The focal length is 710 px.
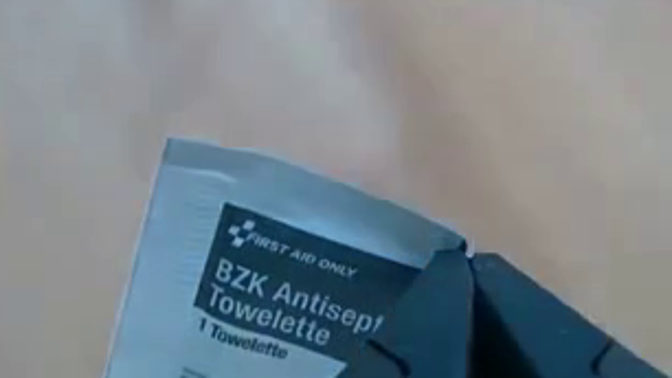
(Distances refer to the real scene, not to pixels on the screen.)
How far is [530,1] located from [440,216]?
0.07 m

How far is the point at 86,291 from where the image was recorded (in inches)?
7.55

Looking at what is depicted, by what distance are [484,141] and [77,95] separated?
0.11 meters

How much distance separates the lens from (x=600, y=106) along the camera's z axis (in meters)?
0.20

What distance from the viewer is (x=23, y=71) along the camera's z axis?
0.21 metres

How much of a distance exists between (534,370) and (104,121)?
0.16 metres

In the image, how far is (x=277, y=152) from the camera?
0.646 feet

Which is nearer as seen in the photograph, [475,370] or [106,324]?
[475,370]

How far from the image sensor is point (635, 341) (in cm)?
18.2

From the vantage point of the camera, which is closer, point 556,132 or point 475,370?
point 475,370

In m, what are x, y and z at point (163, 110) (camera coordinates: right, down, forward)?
(-0.047, -0.022, 0.202)

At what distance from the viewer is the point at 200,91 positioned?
0.20 m

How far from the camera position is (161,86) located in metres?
0.20

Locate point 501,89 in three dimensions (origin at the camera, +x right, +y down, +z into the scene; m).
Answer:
(0.047, -0.028, 0.199)

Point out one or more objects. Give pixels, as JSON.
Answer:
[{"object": "white towelette packet", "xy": [269, 319]}]

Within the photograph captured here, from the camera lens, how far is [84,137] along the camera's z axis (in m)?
0.20

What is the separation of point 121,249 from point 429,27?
0.10m
